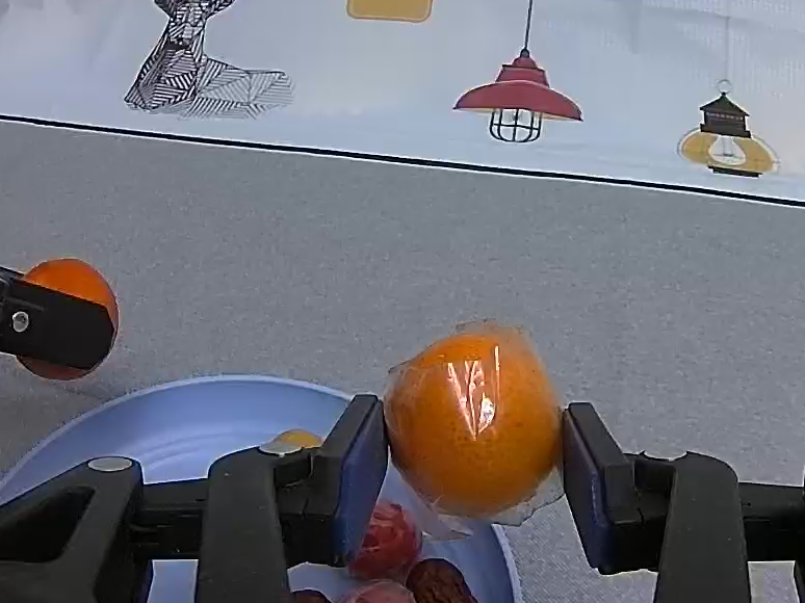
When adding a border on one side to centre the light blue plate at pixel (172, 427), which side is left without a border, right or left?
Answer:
Right
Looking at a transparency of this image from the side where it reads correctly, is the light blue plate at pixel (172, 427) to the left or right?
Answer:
Left
